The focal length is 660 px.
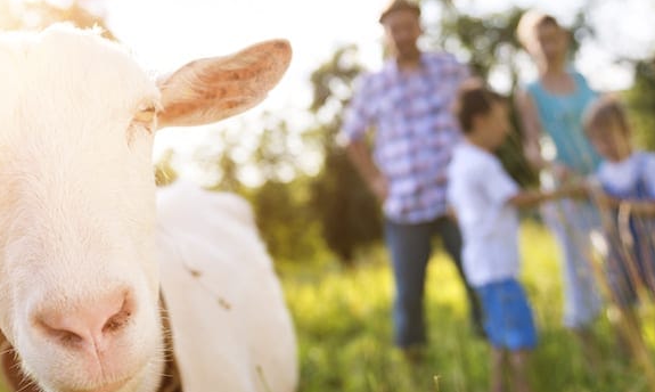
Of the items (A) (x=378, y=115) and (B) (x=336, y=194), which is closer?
(A) (x=378, y=115)

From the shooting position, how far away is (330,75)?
15.3 metres

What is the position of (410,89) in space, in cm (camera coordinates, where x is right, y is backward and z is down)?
(54, -439, -69)

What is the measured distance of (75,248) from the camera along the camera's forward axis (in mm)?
1171

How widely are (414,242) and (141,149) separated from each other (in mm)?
3123

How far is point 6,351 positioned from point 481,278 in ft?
8.54

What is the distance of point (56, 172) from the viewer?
4.25ft

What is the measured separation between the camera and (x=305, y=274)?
39.0 feet

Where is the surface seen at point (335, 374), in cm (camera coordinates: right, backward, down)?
(6, -511, 138)

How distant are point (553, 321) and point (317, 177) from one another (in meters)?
22.4

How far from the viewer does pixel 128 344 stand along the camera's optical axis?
1.16 meters

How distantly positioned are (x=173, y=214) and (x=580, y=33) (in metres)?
28.1

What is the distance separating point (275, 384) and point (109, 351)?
59.7 inches

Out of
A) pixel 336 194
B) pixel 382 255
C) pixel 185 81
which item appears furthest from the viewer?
pixel 336 194

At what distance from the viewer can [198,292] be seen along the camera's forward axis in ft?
7.15

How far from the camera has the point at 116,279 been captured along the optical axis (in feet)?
3.79

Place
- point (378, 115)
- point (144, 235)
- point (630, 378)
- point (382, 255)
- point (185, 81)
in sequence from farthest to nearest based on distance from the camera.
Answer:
point (382, 255) → point (378, 115) → point (630, 378) → point (185, 81) → point (144, 235)

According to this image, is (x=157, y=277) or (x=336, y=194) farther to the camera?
(x=336, y=194)

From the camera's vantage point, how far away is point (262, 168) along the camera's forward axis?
19.8 metres

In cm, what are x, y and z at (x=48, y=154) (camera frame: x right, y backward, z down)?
(-57, -132, -8)

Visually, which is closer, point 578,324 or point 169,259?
point 169,259

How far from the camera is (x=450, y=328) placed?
525 cm

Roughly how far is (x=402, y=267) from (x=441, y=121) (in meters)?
1.00
